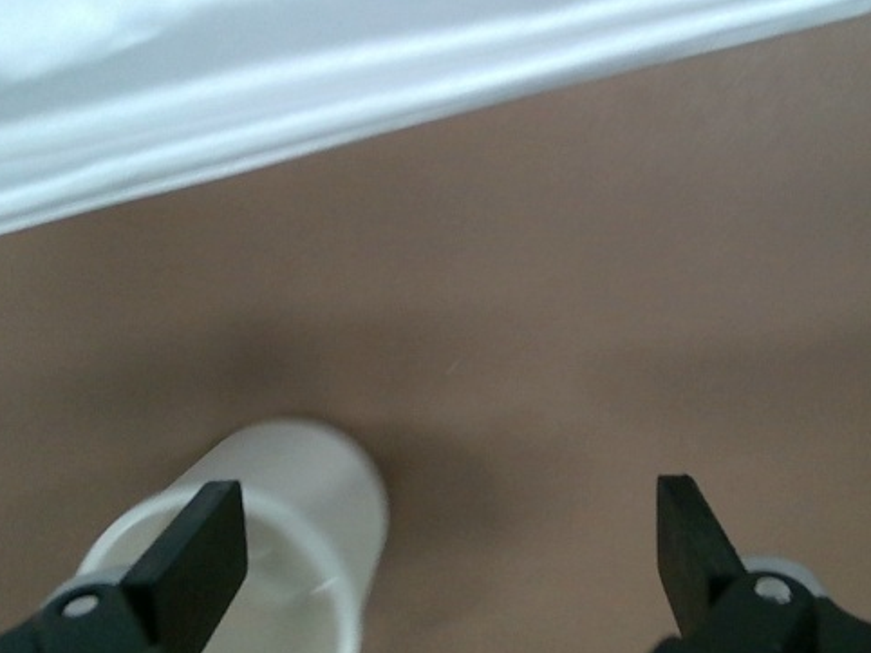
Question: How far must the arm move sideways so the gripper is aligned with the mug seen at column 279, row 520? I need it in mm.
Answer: Close to 57 millimetres to the left.

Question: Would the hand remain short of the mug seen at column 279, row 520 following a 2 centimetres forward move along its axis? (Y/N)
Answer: Y

